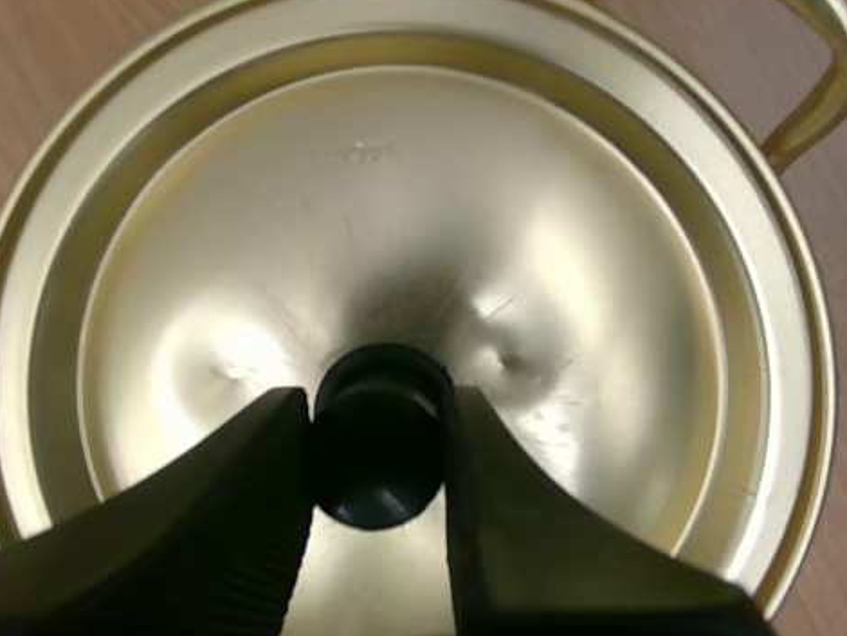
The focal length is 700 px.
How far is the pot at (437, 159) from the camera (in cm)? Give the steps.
Physical size ≈ 15.7 cm
Edges: (16, 191), (811, 259)
Size in the image = √((811 − 16)² + (259 − 191)²) = 798 px
Distance from the camera = focal length × physical size ÷ size in the image = 700 × 15.7 ÷ 798 = 13.8 cm
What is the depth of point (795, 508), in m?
0.14
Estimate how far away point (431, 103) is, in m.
0.14
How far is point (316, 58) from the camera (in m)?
0.14
